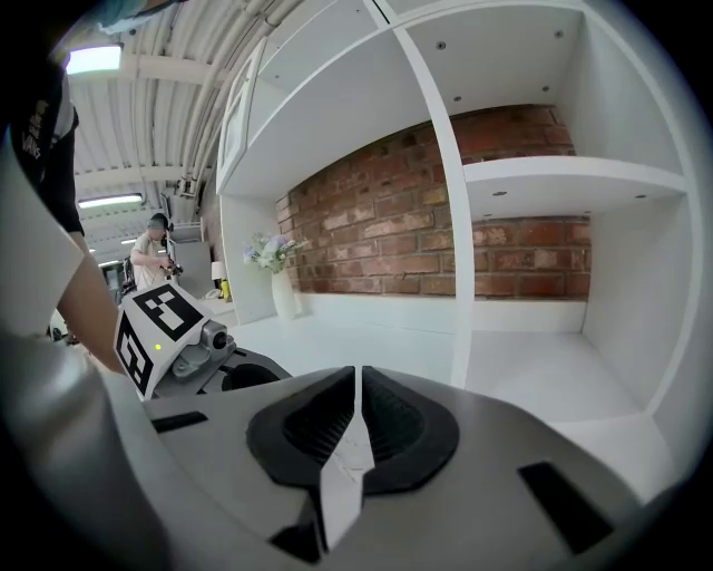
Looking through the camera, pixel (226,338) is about 14 centimeters away.
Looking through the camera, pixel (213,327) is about 13 centimeters away.
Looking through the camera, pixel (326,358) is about 33 centimeters away.
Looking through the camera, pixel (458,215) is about 12 centimeters away.
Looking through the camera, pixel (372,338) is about 40 centimeters away.
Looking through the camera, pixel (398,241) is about 47 centimeters away.
